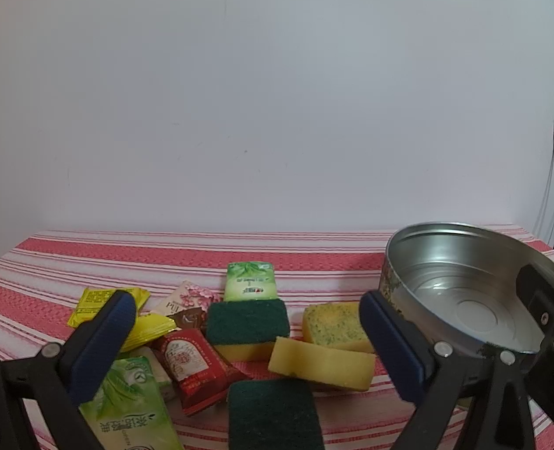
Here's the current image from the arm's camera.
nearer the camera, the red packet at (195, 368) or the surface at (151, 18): the red packet at (195, 368)
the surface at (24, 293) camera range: 0.23 m
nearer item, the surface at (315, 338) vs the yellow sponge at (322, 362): the yellow sponge at (322, 362)
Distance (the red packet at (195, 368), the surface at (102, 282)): 0.22 m
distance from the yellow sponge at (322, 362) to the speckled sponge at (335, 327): 0.07 m
